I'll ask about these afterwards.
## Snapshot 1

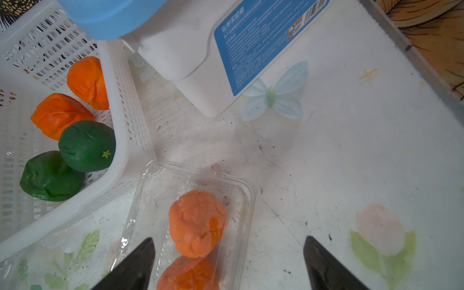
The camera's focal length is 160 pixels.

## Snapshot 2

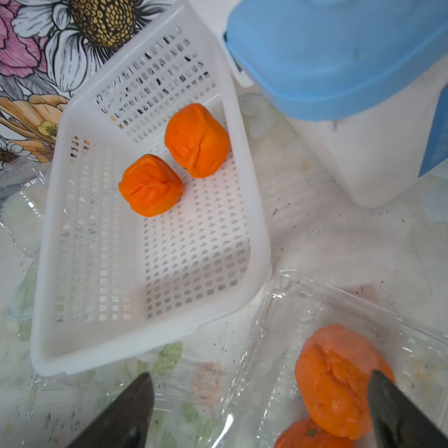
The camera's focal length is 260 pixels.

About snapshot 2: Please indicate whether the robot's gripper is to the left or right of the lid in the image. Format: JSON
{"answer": "left"}

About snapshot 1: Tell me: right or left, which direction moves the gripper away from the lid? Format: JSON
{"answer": "right"}

